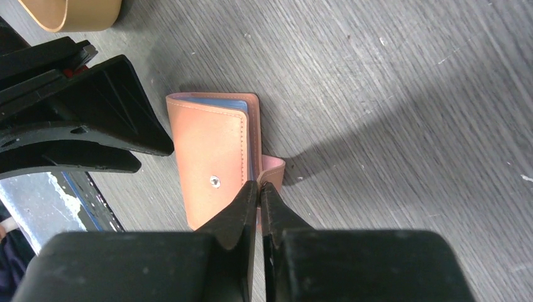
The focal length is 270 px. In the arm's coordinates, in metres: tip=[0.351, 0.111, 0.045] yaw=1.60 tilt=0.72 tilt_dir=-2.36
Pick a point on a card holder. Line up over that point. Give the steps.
Card holder: pixel (215, 123)
Where the gripper would land: (282, 168)
Gap right in the image: about -0.040 m
Gap up in the image: about 0.027 m
Image right, in the arm's axes = (cos(yaw), sin(yaw)) = (cos(1.60), sin(1.60)) = (-0.029, 1.000)
Image up, in the arm's axes = (-sin(yaw), cos(yaw)) = (-1.000, -0.029)
Move = gap right * image right + gap up * image up = -0.040 * (-0.029, 1.000) + 0.027 * (-1.000, -0.029) = (-0.026, -0.041) m
New position = tip + move = (0.351, 0.111) + (-0.026, -0.041) = (0.325, 0.070) m
Distance to move = sqrt((-0.026)^2 + (-0.041)^2) = 0.049 m
Already lined up (within 0.02 m)? 0.049 >= 0.02, so no
